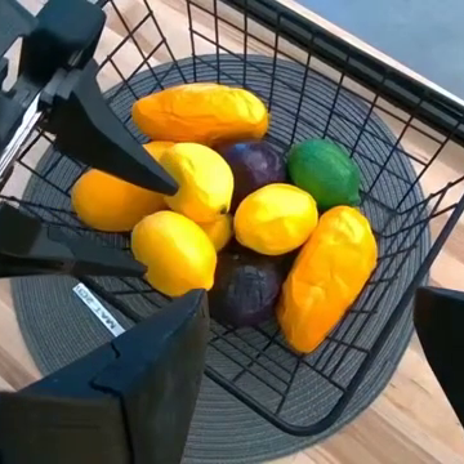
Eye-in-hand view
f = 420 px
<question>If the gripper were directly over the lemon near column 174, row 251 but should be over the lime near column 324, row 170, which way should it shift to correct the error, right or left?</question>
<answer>right</answer>
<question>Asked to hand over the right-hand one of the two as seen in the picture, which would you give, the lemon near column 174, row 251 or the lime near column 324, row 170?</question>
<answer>the lime</answer>
